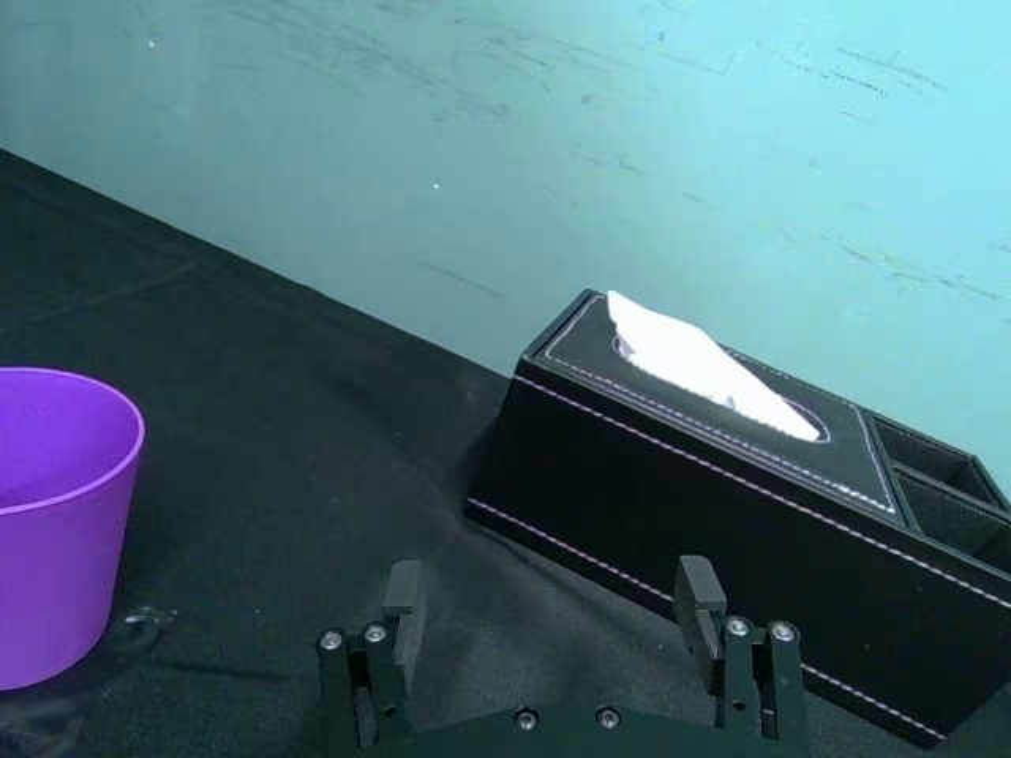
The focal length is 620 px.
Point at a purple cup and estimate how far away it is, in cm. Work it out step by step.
Position in the image: (71, 433)
Opposite edges: (72, 375), (72, 664)
Span in the image = 664 - 375 = 289 px
Physical span ≈ 9.1 cm
Distance = focal length × physical span / span in the image = 620 × 9.1 / 289 = 19.5 cm
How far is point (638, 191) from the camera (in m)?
0.621
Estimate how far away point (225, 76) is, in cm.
72.9
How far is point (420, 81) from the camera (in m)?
0.653
